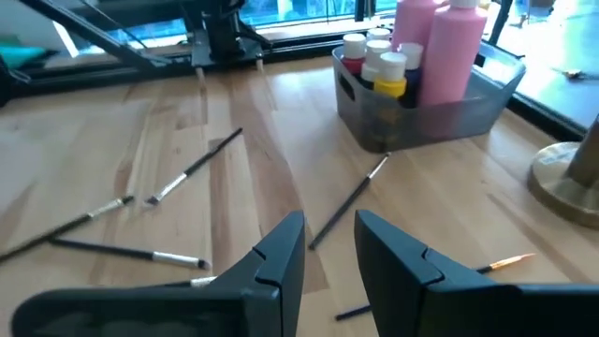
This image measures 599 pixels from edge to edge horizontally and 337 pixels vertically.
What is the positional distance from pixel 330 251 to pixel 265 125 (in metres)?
0.21

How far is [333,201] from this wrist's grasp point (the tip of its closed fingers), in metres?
0.19

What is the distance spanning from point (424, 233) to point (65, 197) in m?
0.36

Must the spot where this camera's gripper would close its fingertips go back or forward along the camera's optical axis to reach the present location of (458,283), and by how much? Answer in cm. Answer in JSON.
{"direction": "back", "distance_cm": 5.0}

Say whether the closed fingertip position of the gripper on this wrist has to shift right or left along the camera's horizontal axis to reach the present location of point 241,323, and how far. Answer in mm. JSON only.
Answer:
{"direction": "left", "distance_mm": 18}

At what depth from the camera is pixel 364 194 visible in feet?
1.00

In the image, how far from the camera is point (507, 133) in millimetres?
375

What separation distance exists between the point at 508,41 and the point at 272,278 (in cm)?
358.8

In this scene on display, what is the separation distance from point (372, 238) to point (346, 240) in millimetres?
186

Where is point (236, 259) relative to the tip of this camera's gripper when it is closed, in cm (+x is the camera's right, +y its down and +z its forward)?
(-6.9, 5.8, 14.5)

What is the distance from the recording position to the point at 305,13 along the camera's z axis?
336.8 cm

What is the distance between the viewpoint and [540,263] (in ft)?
0.79

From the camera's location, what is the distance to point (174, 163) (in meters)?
0.35

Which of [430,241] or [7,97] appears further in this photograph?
[7,97]

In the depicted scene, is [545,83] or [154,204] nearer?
[154,204]

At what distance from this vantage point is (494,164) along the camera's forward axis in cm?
33.3

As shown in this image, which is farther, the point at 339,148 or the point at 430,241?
the point at 339,148

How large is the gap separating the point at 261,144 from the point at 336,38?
1.190ft

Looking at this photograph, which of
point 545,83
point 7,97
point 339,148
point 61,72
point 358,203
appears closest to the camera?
point 358,203

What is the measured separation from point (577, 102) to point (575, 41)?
1.26 m

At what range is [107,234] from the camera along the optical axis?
0.28 m

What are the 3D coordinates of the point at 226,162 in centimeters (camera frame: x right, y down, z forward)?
(-9.2, -0.7, 35.1)

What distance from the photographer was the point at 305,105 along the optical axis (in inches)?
17.54

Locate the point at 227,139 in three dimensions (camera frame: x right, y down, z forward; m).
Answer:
(-0.097, -0.036, 0.380)

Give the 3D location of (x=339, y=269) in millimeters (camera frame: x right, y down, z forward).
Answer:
(27, 81, 244)

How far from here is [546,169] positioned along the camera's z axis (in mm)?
295

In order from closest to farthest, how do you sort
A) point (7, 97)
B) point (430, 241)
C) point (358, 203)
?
point (430, 241) → point (358, 203) → point (7, 97)
